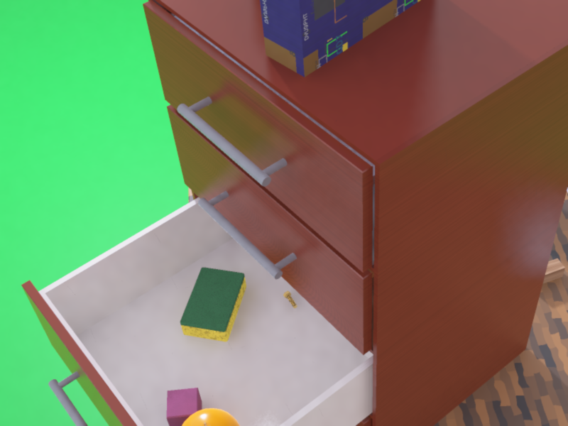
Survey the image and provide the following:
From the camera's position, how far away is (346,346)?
1.058 m

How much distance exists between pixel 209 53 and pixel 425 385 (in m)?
0.508

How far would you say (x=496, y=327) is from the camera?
3.527 feet

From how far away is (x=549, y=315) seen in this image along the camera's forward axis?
4.095 ft

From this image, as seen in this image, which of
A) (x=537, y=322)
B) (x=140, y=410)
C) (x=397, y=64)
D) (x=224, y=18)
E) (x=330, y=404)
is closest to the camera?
(x=397, y=64)

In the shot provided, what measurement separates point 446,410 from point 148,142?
2024mm

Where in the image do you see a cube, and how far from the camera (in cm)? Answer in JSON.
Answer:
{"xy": [182, 405], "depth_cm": 97.4}

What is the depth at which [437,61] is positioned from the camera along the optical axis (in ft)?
2.487

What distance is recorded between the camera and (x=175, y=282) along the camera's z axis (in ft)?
3.778

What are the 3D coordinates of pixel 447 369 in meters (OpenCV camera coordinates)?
(0.212, 0.203, 1.046)

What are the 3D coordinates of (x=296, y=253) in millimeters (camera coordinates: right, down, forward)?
(14, 45, 887)

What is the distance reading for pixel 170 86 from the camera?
0.938 metres

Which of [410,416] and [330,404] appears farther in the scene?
[410,416]

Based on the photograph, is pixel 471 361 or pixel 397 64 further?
pixel 471 361

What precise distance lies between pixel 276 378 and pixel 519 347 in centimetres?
38.8

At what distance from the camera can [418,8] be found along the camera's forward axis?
819 millimetres

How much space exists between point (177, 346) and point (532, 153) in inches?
20.65

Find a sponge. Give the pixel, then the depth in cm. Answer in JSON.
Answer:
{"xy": [214, 304], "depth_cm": 108.3}

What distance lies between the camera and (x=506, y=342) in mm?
1136
